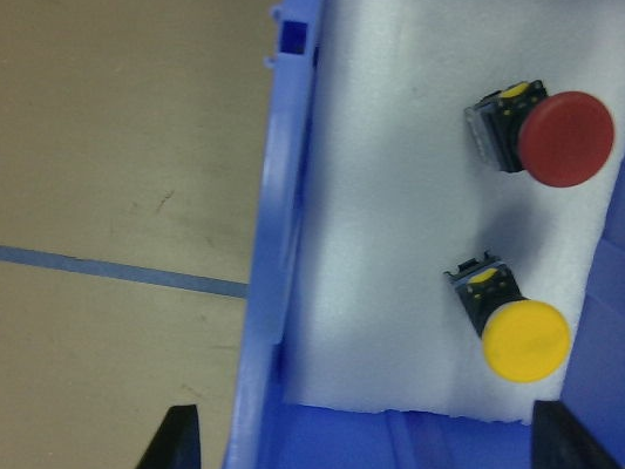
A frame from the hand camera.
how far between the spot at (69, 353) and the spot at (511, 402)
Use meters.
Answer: Just about 0.278 m.
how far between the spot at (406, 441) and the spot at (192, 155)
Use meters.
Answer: Just about 0.205 m.
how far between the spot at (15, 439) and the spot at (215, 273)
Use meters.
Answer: Just about 0.182 m.
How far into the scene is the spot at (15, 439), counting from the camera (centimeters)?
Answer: Close to 37.0 cm.
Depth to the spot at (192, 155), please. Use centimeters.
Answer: Around 32.0 cm.
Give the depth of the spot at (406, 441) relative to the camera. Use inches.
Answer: I'd estimate 12.2 in.
